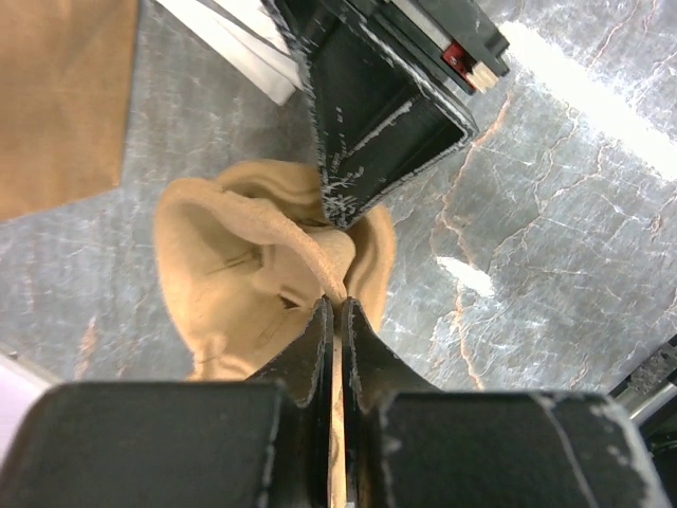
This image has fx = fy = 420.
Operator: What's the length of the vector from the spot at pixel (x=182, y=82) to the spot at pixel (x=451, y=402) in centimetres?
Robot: A string stretched from the spot at pixel (x=182, y=82) to the spot at pixel (x=451, y=402) would measure 26.8 centimeters.
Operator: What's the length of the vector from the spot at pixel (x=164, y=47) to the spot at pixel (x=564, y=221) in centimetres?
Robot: A string stretched from the spot at pixel (x=164, y=47) to the spot at pixel (x=564, y=221) would measure 26.3 centimeters.
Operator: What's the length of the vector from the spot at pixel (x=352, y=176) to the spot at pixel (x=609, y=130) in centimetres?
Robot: A string stretched from the spot at pixel (x=352, y=176) to the spot at pixel (x=609, y=130) would measure 16.5 centimeters.
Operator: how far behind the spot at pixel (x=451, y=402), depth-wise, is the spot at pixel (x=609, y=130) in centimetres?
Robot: Along the optical axis, the spot at pixel (x=609, y=130) is offset behind the spot at pixel (x=451, y=402) by 20.2 centimeters.
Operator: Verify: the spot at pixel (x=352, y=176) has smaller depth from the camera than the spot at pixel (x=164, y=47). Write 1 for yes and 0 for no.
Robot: 1
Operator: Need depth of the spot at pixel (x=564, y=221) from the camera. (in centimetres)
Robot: The image puts the spot at pixel (x=564, y=221) at a depth of 25.2 centimeters.
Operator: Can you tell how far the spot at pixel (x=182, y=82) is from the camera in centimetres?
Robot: The z-distance from the camera to the spot at pixel (x=182, y=82) is 24.9 centimeters.
